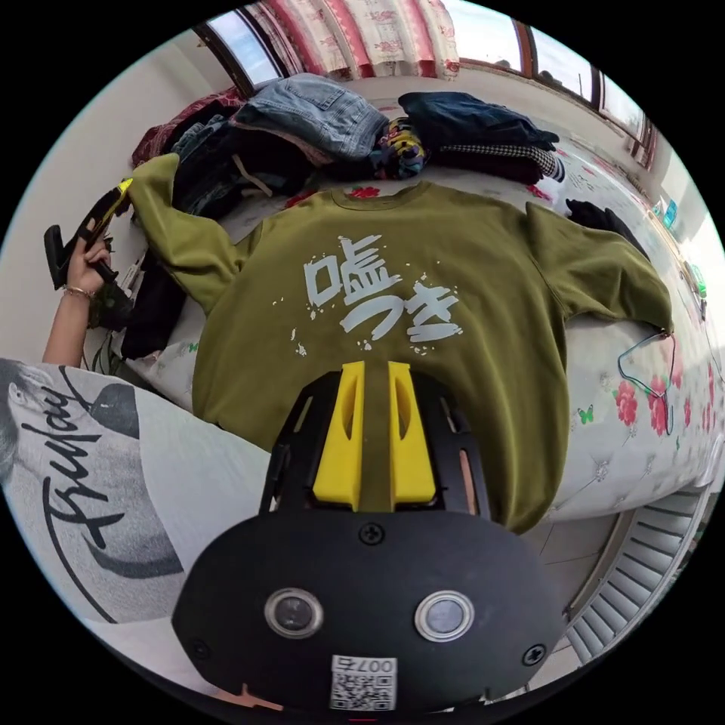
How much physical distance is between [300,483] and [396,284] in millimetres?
301

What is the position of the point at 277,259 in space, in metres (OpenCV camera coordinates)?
(-0.168, -0.216, 0.365)

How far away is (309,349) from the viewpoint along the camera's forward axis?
0.310 m

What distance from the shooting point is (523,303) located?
242 mm

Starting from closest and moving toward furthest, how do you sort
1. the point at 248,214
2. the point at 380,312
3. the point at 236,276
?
the point at 380,312, the point at 236,276, the point at 248,214

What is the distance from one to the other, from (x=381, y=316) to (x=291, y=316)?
0.489 feet

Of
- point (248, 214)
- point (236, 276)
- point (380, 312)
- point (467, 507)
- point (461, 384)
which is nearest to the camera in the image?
point (467, 507)

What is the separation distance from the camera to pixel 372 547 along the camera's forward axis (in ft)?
0.134

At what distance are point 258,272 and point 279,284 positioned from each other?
0.068 m

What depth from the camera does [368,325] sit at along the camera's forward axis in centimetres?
29.9

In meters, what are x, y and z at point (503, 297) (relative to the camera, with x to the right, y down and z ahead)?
(0.199, -0.101, 0.252)

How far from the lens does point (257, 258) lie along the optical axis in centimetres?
37.8

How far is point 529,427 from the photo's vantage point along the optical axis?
208 mm

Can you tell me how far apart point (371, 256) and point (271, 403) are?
0.284 m

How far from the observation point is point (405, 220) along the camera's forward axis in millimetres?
327

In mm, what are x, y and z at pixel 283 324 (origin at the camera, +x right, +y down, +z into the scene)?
(-131, -73, 329)

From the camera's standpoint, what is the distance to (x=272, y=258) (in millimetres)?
368

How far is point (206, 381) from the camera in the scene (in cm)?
33.1

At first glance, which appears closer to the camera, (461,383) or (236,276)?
(461,383)

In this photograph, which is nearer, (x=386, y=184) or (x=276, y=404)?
(x=276, y=404)

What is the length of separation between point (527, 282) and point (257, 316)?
44.4 centimetres

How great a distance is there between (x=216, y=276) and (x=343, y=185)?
0.393m

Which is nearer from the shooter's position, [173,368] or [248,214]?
[173,368]
